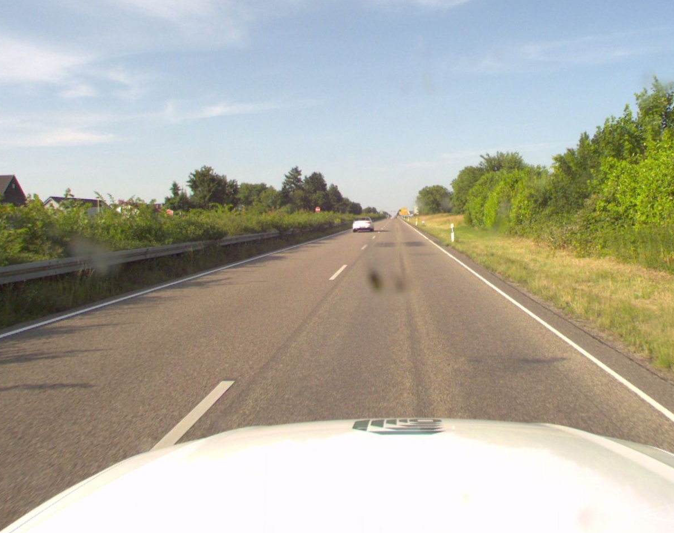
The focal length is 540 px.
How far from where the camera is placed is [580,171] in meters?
24.9

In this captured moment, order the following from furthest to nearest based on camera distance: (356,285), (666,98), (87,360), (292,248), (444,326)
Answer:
(292,248)
(666,98)
(356,285)
(444,326)
(87,360)

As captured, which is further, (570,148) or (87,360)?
(570,148)

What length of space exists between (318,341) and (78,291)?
5.97m

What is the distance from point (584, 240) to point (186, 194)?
6173 cm

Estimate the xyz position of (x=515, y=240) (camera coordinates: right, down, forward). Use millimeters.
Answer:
(10131, -1457, 29806)

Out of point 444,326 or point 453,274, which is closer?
point 444,326

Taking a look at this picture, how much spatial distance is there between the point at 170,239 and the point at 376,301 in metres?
8.33

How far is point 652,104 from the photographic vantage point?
2001 cm

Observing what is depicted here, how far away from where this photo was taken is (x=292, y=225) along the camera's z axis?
34619 millimetres

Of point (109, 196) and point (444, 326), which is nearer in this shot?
point (444, 326)

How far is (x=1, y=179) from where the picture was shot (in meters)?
72.5

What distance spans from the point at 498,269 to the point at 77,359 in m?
11.4

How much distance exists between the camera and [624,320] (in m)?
7.63

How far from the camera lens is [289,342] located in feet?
22.6

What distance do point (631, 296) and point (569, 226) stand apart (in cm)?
1397

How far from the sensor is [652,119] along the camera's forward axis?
773 inches

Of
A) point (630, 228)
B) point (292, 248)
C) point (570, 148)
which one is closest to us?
point (630, 228)

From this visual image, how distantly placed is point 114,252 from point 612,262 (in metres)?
14.3

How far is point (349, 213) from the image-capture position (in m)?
78.3

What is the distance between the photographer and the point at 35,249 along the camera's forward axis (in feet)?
36.0

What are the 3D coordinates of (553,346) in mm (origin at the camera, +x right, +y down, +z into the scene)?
(2509, 905, 6133)

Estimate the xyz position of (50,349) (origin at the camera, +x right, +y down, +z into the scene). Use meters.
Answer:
(-3.32, 0.92, 6.91)
